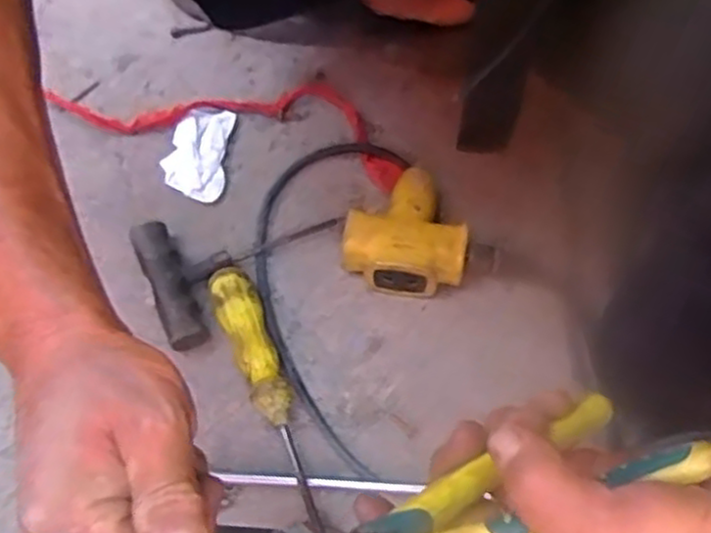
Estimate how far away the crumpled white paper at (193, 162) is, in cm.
55.2
